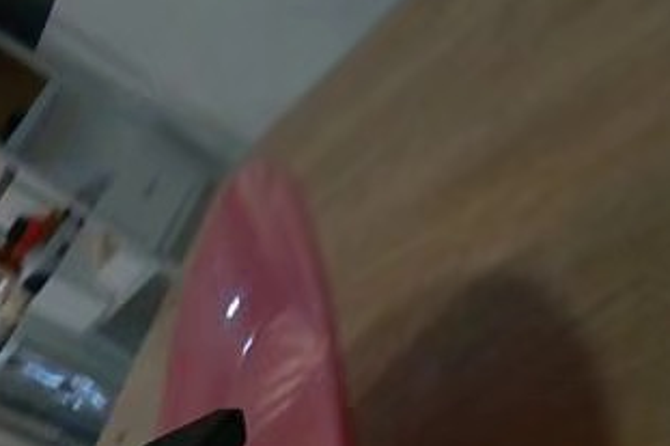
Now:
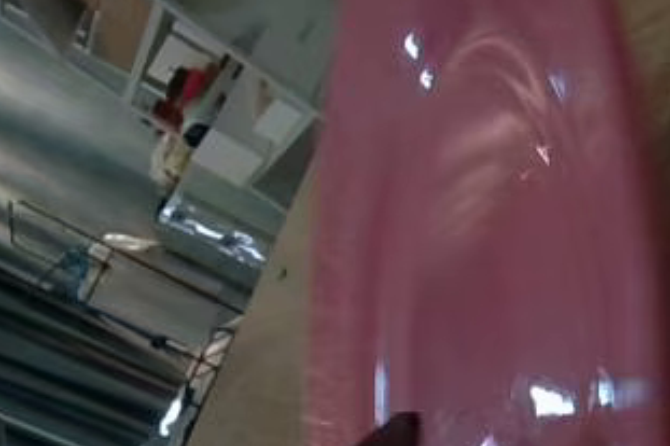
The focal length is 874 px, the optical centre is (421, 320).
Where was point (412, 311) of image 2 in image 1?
out of view
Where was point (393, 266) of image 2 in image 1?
out of view
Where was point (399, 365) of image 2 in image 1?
out of view
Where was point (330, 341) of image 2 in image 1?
out of view
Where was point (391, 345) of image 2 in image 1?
out of view
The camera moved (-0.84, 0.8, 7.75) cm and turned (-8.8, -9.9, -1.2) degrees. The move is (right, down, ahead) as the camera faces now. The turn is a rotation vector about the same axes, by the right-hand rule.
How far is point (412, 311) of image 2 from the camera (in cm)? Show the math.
Same point in image 1: out of view, so can't triangulate
Depth by eye ~ 19.8 cm
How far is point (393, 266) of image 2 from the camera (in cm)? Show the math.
Same point in image 1: out of view, so can't triangulate
Depth by eye ~ 20.7 cm
